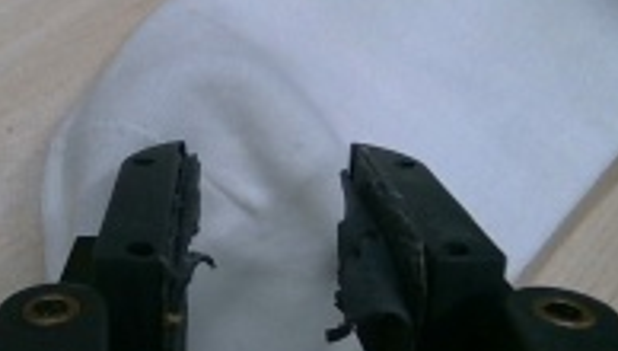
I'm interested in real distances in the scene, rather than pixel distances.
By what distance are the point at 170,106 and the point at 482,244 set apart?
5.0 cm

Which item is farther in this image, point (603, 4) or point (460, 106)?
point (603, 4)

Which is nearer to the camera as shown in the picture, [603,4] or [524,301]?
[524,301]

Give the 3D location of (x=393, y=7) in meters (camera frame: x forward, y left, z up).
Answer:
(0.155, -0.018, 0.037)

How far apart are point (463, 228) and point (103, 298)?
0.129 feet

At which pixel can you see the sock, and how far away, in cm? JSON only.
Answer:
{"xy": [425, 27], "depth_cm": 15.7}

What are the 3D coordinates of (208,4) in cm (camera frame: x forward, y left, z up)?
(12.6, 1.9, 3.2)

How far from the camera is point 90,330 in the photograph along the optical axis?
0.062 metres

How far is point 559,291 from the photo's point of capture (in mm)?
70

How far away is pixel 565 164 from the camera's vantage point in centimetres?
15.0

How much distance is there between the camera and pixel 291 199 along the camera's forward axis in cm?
10.3

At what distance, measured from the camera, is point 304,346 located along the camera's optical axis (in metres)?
0.095

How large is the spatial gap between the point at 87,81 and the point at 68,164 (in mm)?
28

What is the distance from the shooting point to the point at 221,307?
95mm

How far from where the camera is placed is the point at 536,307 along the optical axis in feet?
0.232

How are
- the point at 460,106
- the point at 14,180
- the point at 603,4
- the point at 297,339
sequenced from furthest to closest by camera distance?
the point at 603,4
the point at 460,106
the point at 14,180
the point at 297,339

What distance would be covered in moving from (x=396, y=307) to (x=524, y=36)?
109 mm

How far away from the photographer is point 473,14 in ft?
0.543
